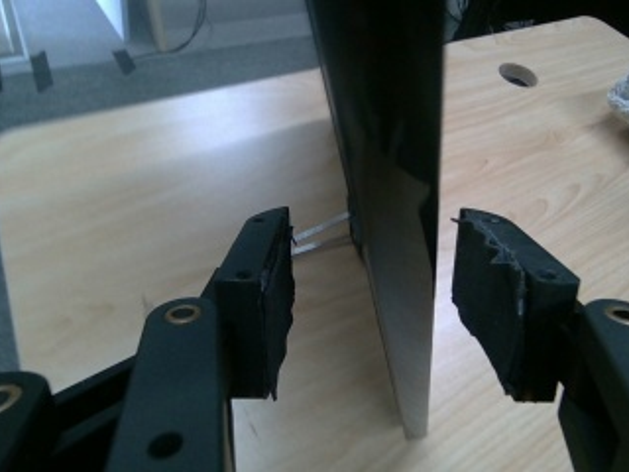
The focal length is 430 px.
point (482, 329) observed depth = 89 mm
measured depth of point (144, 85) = 1419 mm
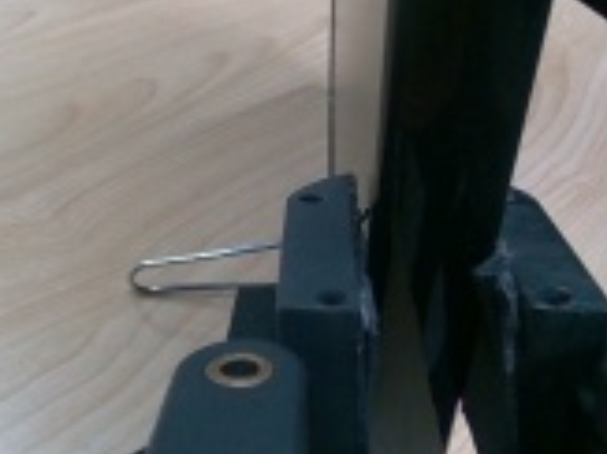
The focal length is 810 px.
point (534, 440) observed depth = 81 mm
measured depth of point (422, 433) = 96 mm
